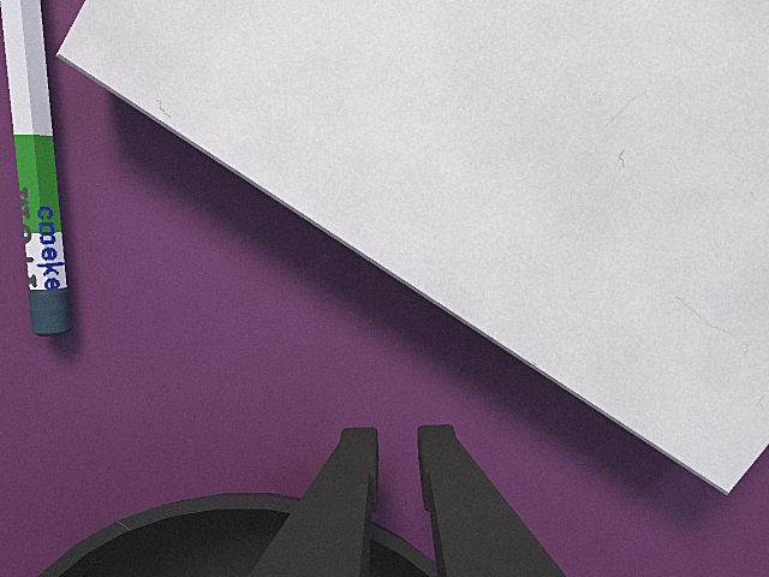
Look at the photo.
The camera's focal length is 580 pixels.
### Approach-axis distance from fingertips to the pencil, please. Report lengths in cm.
1.1 centimeters more.

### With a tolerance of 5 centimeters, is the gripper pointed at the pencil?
No.

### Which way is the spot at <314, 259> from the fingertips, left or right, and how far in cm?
My estimate is 2.0 centimeters left.

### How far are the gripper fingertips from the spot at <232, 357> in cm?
The spot at <232, 357> is 4.8 centimeters away.

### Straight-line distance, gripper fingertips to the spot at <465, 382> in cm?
The gap is 2.7 centimeters.

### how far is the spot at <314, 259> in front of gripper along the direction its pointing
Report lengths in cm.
The spot at <314, 259>: 2.0 centimeters.

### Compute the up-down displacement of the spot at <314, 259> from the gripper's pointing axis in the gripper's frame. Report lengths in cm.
Nudge it 3.9 centimeters up.

